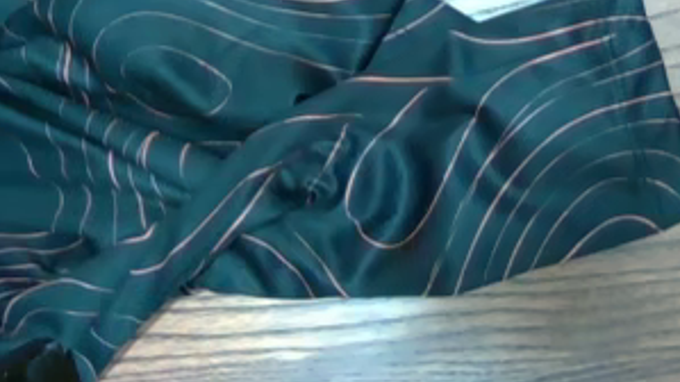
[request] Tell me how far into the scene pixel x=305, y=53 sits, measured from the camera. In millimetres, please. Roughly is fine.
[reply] roughly 288 millimetres
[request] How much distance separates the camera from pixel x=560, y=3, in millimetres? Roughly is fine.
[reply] roughly 266 millimetres
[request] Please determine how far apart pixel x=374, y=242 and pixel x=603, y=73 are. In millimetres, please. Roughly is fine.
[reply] roughly 108 millimetres
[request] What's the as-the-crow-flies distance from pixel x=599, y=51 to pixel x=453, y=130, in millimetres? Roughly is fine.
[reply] roughly 62 millimetres
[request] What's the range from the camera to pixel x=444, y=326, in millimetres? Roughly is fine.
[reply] roughly 284 millimetres
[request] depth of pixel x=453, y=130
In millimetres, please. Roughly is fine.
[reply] roughly 278 millimetres
